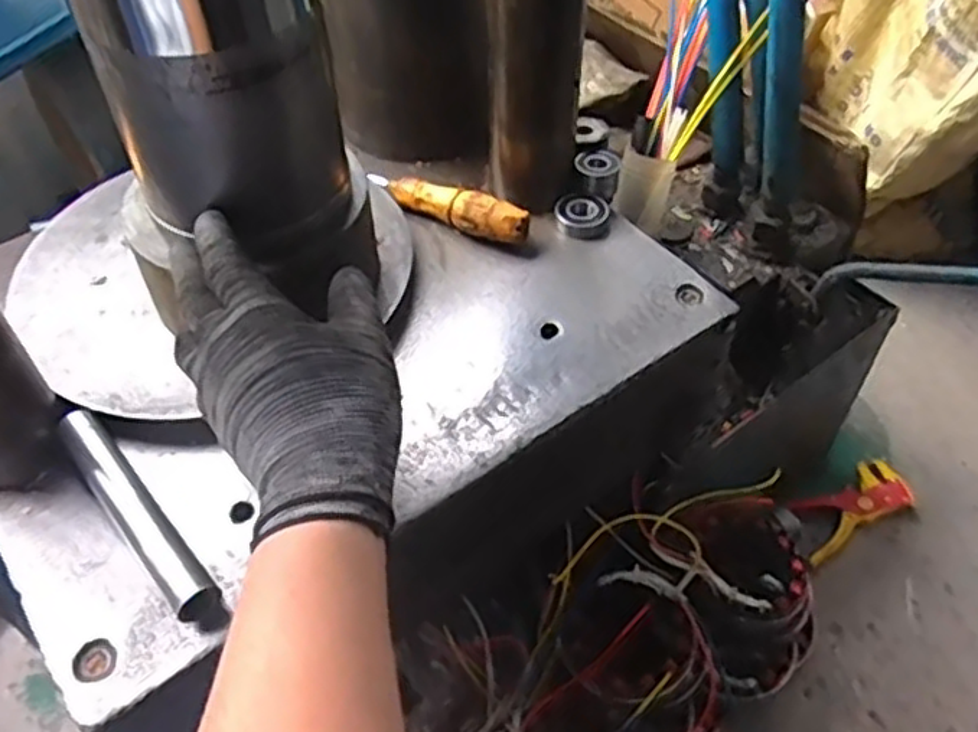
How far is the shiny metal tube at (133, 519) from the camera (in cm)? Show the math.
Opposite edges: (65, 414), (217, 628)
Actual size parallel to the image plane ~ 14.3 cm
Size in the image = sqrt((217 - 65)**2 + (628 - 414)**2) = 262 px
Focal length ~ 850 px
Distance from the camera = focal length * actual size / size in the image = 850 * 14.3 / 262 = 46.4 cm
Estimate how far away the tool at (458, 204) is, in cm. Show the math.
Opposite edges: (367, 178), (528, 232)
Actual size parallel to the image plane ~ 12.4 cm
Size in the image = sqrt((528 - 367)**2 + (232 - 178)**2) = 170 px
Distance from the camera = focal length * actual size / size in the image = 850 * 12.4 / 170 = 62.0 cm
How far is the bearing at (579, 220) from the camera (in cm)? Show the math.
Opposite edges: (554, 214), (611, 214)
Actual size parallel to the image plane ~ 4.3 cm
Size in the image = 611 - 554 = 57 px
Distance from the camera = focal length * actual size / size in the image = 850 * 4.3 / 57 = 64.1 cm
